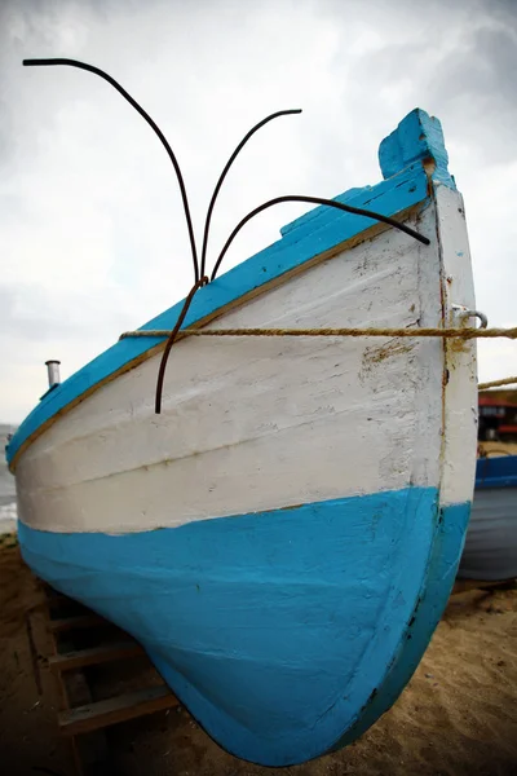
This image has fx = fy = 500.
Any idea how far the wooden plank at column 115, row 710 is from the fishing boat at column 277, row 467 (meters)? Tell me briefly.
Answer:
Just about 1.27 m.
Give the 3D distance separating pixel column 290, row 471 and pixel column 168, row 532. Answer in meters. Tell me briefly.
Answer:
Roughly 0.52 m in a straight line.
I'd like the distance from the camera to the wooden plank at column 115, row 710. Answer in meters. Tell me briefly.
Answer:
The wooden plank at column 115, row 710 sits about 1.87 m away.
The fishing boat at column 277, row 467 is how far from the camera (meters)? Tell me briefly.
Answer:
Maybe 1.35 m.
How much distance separates the camera from pixel column 290, row 471 (meters)? Tell me briefly.
Answer:
Around 1.32 m.
What's the camera's distance to pixel column 379, row 514 (meters)? Tell me briefly.
Answer:
Looks like 1.20 m.
